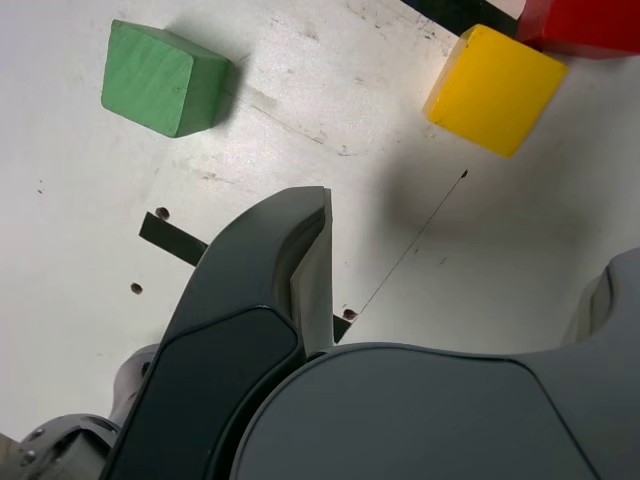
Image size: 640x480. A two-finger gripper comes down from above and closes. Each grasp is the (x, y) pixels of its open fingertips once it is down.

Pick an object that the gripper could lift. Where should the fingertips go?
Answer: [[419, 63], [540, 120]]

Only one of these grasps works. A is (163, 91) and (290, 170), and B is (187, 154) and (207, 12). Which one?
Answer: B

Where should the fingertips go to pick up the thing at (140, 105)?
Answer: [[106, 26], [246, 133]]

